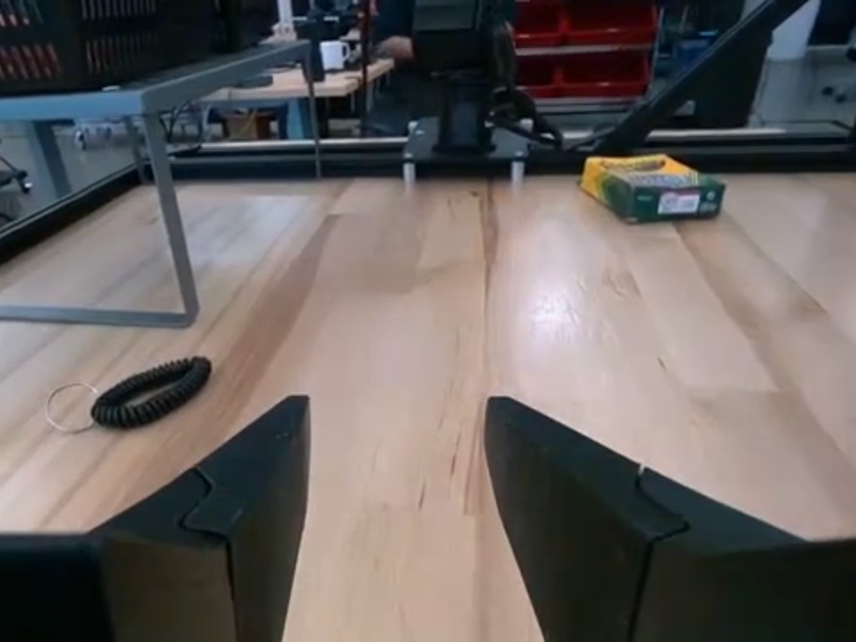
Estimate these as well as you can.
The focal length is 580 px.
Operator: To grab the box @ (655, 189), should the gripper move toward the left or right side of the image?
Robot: right
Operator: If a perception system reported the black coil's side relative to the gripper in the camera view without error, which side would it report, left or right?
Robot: left
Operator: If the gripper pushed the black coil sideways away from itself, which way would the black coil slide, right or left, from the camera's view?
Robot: left
